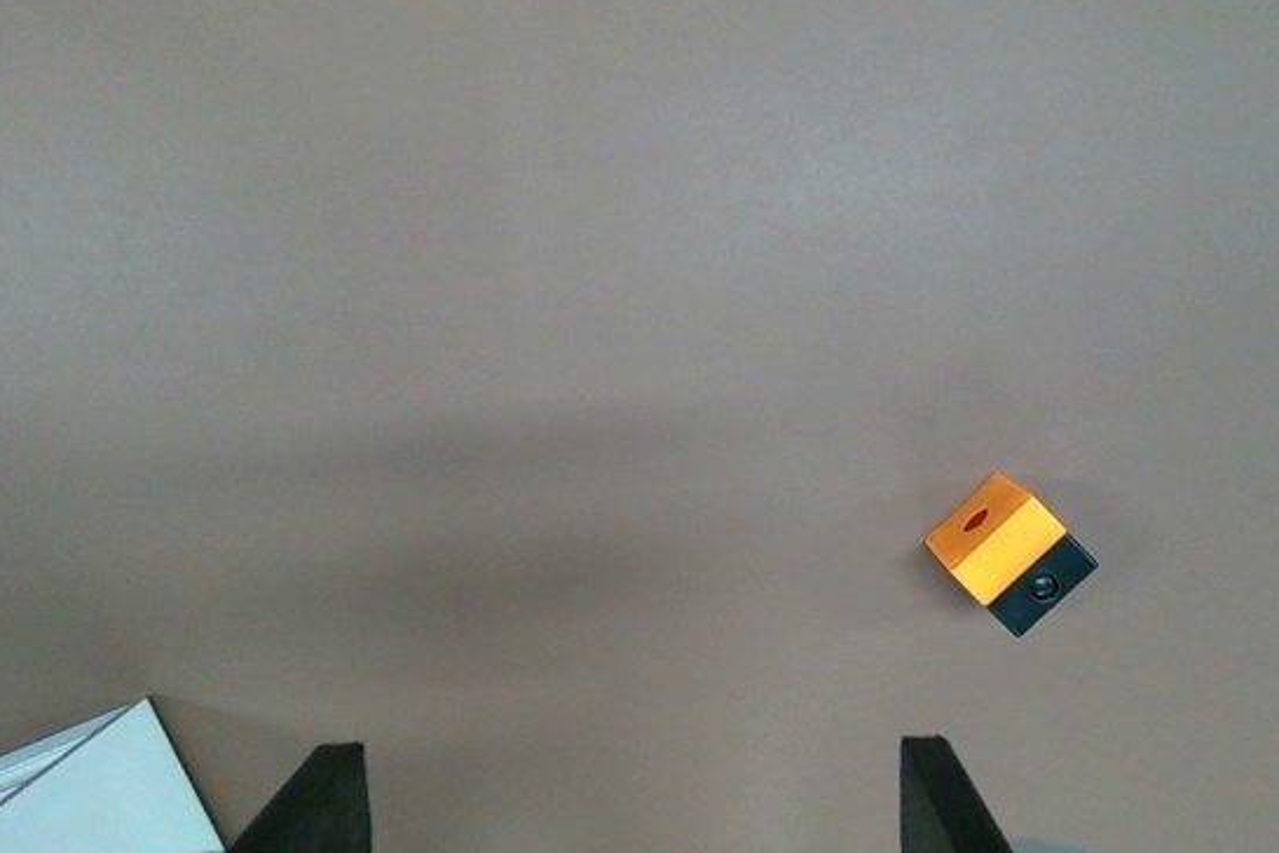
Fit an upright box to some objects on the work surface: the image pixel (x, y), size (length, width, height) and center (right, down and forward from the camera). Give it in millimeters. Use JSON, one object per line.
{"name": "orange and black block", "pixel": [1001, 544], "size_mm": [73, 70, 76], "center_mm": [242, 80, 594]}

